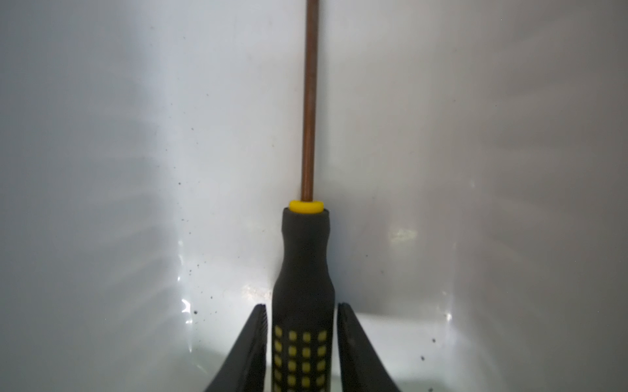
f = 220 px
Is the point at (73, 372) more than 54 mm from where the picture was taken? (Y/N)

Y

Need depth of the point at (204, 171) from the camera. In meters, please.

Along the camera's viewing axis, the point at (204, 171) is 0.103 m out.

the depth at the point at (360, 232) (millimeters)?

The point at (360, 232) appears at a camera distance of 102 mm.

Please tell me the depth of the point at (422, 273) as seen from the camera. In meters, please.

From the lens, the point at (422, 273) is about 0.100 m away.

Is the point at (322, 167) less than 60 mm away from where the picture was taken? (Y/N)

N

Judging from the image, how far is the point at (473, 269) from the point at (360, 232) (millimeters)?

The 3D distance between the point at (473, 269) and the point at (360, 232) comes to 46 mm.

